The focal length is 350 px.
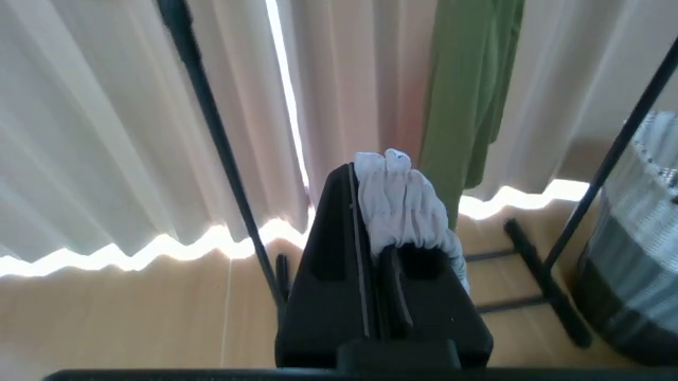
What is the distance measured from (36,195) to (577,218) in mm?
1258

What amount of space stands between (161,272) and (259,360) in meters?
0.41

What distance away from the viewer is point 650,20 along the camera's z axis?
2.183 ft

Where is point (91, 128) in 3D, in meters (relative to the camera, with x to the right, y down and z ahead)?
(-0.512, -0.130, 0.695)

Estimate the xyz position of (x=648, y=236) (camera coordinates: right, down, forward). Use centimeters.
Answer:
(55.7, 8.2, 60.7)

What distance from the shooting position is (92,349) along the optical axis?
0.83 metres

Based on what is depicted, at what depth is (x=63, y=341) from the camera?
853 mm

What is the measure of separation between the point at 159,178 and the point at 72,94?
0.787 ft

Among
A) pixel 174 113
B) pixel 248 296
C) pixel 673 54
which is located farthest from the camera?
pixel 248 296

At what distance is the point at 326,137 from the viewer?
0.78 m

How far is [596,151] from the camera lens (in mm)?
896

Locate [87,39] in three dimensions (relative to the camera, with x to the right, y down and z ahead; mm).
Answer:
(-430, -259, 571)

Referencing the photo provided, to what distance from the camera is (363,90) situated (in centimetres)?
69.9

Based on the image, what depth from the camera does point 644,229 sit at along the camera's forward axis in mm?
614

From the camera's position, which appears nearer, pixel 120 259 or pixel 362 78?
pixel 362 78

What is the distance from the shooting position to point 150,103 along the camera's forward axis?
2.166 ft

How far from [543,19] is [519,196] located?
0.53m

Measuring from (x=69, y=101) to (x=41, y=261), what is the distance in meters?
0.62

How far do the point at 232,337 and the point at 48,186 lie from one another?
55.5 cm

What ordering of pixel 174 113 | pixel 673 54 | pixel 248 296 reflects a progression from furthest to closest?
1. pixel 248 296
2. pixel 174 113
3. pixel 673 54

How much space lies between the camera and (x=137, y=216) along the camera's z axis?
0.90 m

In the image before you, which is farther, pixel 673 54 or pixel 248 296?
pixel 248 296
